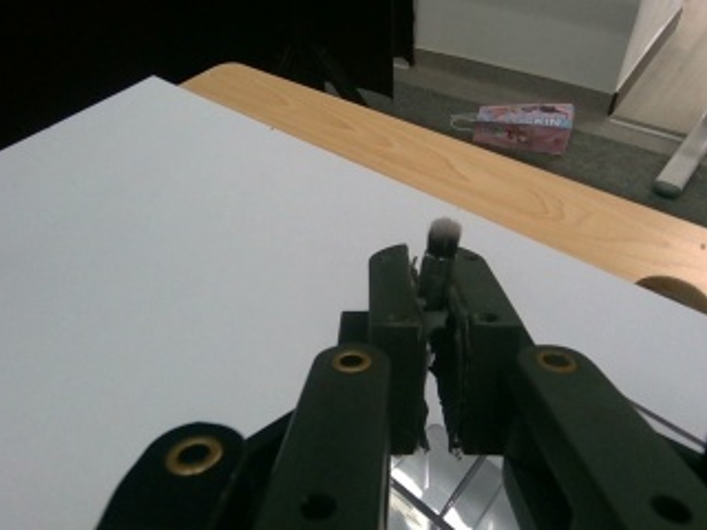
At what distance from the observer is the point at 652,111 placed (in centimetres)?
150.3

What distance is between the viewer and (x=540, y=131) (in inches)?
54.92

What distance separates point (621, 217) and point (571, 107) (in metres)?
1.220

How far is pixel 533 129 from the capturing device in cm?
140.0

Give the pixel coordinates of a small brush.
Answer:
(442,257)

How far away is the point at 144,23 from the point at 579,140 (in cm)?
124.1

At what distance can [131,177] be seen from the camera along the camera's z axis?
0.413m

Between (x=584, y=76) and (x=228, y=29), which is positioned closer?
(x=228, y=29)

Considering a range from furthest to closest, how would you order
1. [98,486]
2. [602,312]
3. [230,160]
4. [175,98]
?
[175,98] → [230,160] → [602,312] → [98,486]

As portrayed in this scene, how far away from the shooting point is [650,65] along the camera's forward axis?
1697 mm

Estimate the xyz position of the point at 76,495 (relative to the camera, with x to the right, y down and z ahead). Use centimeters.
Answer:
(-13.4, 11.2, 23.8)

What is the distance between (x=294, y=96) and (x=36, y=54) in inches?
26.14

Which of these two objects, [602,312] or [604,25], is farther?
[604,25]

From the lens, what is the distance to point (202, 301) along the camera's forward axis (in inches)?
12.31

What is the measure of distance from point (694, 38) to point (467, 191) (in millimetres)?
2059

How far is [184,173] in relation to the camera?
411mm

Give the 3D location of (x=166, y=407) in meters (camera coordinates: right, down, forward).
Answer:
(-0.101, 0.077, 0.265)

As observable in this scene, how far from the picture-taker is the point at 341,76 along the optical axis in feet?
4.741
